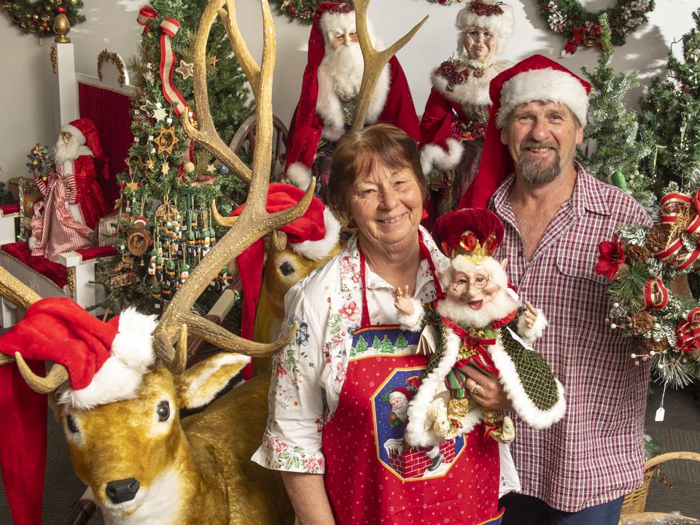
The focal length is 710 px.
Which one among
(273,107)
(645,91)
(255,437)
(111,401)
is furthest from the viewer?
(273,107)

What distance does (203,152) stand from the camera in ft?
13.3

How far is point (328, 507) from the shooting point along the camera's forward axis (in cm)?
150

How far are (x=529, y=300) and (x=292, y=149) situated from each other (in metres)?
2.22

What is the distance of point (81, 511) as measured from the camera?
1.90 metres

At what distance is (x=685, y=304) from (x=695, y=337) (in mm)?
74

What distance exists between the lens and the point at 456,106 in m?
3.80

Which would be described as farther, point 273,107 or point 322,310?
point 273,107

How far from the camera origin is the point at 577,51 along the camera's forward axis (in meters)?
4.33

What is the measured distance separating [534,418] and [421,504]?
0.96 feet

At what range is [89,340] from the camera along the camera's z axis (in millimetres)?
1405

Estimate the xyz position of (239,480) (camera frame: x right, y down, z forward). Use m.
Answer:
(-0.28, 0.55, 1.77)

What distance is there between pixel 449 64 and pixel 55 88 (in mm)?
2890

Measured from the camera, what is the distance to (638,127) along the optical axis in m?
3.78

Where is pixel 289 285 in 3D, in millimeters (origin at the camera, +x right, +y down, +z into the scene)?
(-194, 74, 2274)

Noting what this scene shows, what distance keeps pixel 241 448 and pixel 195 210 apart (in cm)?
237

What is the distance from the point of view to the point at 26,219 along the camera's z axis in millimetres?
4961

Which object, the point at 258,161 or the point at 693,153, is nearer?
the point at 258,161

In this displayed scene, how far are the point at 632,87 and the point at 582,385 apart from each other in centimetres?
289

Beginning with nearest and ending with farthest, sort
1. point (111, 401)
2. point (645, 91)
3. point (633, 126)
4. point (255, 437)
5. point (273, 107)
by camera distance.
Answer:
point (111, 401), point (255, 437), point (633, 126), point (645, 91), point (273, 107)

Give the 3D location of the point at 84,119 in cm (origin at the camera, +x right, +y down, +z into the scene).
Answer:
(-181, -98, 484)

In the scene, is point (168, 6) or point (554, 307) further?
point (168, 6)

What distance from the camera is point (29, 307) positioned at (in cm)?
145
